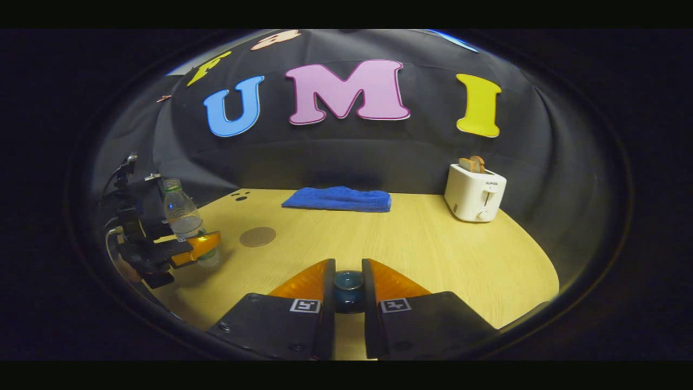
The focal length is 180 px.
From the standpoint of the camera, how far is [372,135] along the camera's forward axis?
21.60 inches

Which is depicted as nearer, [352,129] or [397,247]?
[397,247]

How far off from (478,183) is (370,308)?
1.549 ft

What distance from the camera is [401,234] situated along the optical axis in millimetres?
427

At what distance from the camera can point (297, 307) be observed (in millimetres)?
65

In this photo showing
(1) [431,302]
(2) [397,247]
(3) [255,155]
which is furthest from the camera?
(3) [255,155]

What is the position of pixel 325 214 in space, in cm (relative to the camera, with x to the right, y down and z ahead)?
(-7.1, 5.5, 54.5)

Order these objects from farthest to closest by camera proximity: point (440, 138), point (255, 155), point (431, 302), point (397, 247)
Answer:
point (255, 155), point (440, 138), point (397, 247), point (431, 302)

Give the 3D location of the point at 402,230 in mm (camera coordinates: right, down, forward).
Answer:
(148, 94, 442)

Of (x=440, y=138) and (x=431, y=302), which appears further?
(x=440, y=138)

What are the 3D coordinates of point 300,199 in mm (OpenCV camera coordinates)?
(-179, -2, 640)

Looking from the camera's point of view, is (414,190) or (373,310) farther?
(414,190)

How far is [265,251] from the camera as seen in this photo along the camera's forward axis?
37.4 centimetres

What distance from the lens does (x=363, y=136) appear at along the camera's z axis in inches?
21.80

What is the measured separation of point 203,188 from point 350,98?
2.772 ft

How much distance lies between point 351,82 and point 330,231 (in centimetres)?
52.6

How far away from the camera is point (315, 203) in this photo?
1.959 feet

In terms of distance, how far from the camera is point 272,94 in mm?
478

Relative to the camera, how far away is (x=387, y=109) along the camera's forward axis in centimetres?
47.8

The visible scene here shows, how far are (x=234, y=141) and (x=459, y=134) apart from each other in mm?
899

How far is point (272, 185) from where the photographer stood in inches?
29.92

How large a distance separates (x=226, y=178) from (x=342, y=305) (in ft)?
3.009

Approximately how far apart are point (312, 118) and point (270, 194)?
0.410 meters
